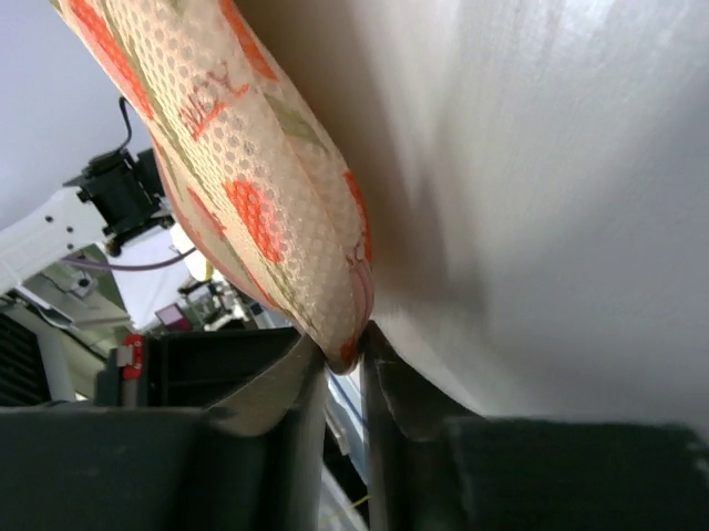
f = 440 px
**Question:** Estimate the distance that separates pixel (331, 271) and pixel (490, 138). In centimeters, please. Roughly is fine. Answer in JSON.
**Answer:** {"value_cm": 5}

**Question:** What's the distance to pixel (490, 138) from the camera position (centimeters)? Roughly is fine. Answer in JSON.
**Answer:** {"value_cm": 7}

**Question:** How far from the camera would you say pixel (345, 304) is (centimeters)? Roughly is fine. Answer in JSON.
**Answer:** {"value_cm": 12}

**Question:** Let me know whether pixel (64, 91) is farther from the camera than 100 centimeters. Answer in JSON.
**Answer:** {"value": false}

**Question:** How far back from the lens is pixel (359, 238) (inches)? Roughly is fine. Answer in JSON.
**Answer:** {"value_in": 4}

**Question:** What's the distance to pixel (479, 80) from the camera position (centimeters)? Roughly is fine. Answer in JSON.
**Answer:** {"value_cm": 6}

